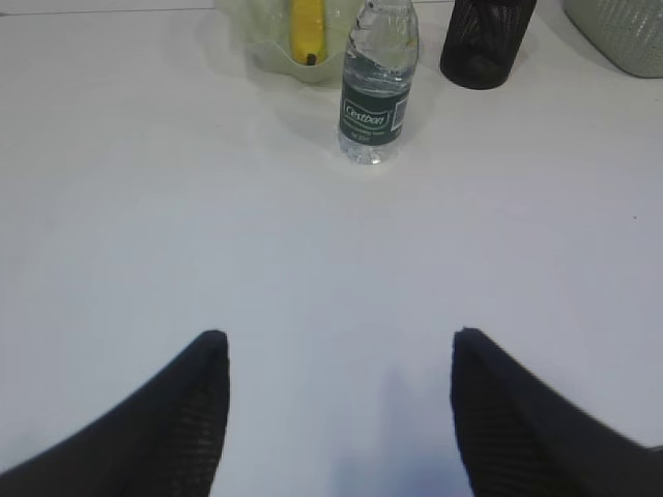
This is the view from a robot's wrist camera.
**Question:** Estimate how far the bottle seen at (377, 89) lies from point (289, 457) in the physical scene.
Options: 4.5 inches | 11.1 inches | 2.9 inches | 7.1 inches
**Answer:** 11.1 inches

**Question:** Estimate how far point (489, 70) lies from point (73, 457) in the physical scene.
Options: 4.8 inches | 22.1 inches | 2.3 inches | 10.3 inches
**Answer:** 22.1 inches

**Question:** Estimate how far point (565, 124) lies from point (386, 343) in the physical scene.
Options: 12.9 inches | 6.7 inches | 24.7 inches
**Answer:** 12.9 inches

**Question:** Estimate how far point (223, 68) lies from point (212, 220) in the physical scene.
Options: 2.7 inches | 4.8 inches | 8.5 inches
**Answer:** 8.5 inches

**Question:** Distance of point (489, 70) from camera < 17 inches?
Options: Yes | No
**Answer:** No

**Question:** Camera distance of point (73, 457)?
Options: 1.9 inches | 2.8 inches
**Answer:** 2.8 inches

